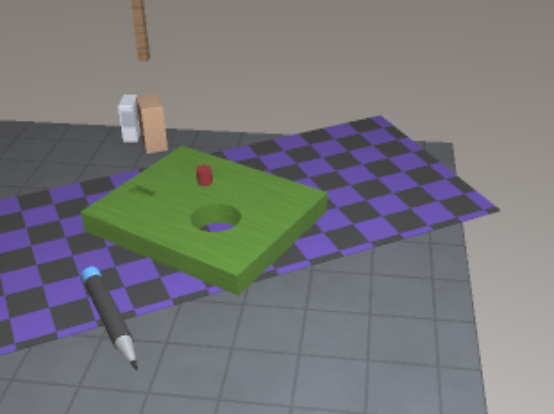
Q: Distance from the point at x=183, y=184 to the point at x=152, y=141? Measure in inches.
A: 5.1 in
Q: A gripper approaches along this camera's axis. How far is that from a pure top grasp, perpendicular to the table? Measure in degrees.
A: 57°
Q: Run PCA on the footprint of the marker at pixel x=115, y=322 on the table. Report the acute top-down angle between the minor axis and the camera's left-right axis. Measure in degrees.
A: 27°
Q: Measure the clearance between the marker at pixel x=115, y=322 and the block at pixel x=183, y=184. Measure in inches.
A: 2.0 in
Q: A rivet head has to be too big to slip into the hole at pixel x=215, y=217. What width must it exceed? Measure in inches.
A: 2.1 in
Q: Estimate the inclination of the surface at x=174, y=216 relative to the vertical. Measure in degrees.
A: 90°
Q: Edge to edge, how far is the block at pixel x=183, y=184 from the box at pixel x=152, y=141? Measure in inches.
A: 1.6 in
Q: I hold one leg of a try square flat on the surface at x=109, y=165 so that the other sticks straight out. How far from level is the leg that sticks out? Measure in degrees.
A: 89°
